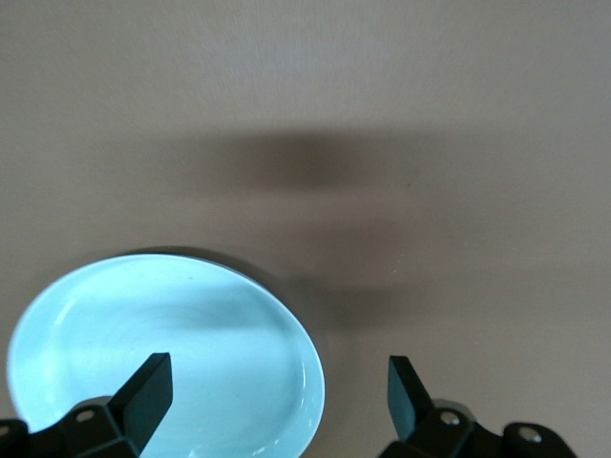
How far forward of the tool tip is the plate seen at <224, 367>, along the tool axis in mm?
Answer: 65 millimeters.
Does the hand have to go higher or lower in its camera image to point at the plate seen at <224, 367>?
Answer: Down.
